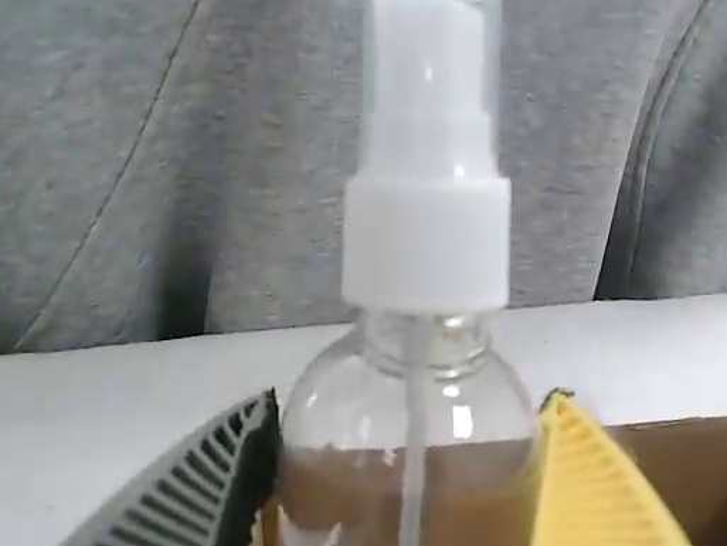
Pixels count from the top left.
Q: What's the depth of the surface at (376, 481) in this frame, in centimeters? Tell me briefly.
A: 10.4 centimetres, roughly.
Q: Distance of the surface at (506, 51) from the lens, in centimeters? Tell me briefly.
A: Depth: 28.6 centimetres.
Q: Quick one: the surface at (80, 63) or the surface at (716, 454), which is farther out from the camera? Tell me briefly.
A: The surface at (80, 63), by depth.
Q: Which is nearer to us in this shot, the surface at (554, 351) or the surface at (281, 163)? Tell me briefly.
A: The closer one is the surface at (281, 163).
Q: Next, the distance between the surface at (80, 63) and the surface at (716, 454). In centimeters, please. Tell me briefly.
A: It comes to 26.6 centimetres.
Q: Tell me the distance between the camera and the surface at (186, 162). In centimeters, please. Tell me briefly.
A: Maybe 28.1 centimetres.
